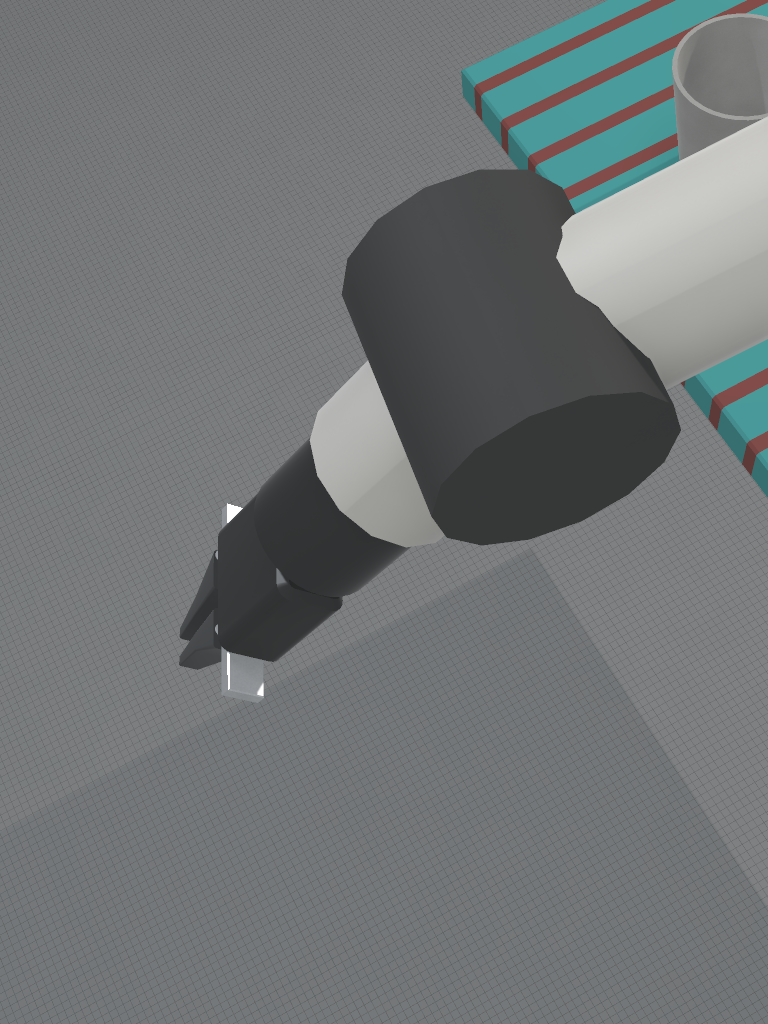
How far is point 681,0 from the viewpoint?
42.34 inches

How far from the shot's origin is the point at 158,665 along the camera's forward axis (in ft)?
5.892

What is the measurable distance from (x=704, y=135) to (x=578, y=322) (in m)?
0.527

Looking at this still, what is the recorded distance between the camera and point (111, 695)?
178.4cm

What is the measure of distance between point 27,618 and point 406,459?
1432 millimetres

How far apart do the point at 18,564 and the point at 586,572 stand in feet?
2.293

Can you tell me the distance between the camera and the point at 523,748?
1707mm

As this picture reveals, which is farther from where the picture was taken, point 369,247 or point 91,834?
point 91,834

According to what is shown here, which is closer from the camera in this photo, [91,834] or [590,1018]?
[590,1018]

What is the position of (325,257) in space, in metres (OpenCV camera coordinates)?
(-0.079, -0.344, 2.041)

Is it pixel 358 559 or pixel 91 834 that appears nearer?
pixel 358 559

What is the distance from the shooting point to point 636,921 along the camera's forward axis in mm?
1610

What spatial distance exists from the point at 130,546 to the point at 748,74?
1106mm

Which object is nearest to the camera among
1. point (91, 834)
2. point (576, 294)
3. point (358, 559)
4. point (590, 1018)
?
point (576, 294)

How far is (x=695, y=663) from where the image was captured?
5.684 feet

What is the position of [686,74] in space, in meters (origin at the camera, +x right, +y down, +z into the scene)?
(0.190, -0.275, 0.949)

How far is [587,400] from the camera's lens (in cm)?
43.3

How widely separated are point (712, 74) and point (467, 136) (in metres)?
1.174

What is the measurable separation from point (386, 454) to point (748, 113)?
0.605 m

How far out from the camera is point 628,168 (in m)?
1.013

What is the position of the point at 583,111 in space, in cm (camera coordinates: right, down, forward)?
(13.7, -27.5, 103.9)

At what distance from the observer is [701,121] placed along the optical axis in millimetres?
914

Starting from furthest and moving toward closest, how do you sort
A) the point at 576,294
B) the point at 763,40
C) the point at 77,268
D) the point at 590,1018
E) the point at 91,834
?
1. the point at 77,268
2. the point at 91,834
3. the point at 590,1018
4. the point at 763,40
5. the point at 576,294
